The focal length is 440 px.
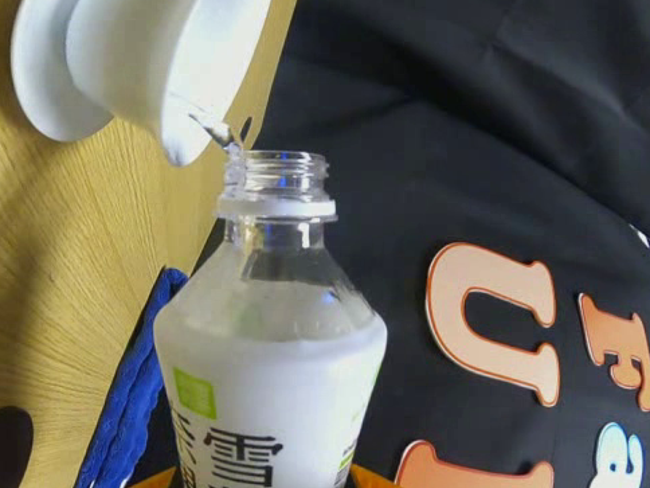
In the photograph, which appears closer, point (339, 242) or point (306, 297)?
point (306, 297)

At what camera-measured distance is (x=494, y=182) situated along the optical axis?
3.051 feet

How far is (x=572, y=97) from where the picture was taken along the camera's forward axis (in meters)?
0.805

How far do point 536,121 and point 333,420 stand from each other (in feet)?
3.391

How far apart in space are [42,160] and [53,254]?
48 millimetres

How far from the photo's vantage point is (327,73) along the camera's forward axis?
908 mm

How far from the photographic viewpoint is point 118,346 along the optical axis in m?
0.296

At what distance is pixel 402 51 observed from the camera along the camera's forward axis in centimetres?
80.6

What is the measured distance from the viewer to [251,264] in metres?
0.088

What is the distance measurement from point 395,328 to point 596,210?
0.874 m

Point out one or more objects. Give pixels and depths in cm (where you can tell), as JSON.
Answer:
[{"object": "teacup", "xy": [167, 46], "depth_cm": 6.0}, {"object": "water bottle", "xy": [269, 387]}]

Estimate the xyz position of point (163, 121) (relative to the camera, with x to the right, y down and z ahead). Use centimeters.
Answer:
(-2.8, -2.6, 7.2)

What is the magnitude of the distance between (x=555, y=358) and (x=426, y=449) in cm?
35.7

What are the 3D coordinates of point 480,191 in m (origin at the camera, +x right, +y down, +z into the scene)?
(0.337, -0.131, 0.888)

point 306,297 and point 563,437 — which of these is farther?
point 563,437

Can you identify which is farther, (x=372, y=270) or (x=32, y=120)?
(x=372, y=270)

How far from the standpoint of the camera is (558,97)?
81.6 cm

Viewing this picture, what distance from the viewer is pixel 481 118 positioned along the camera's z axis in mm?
943
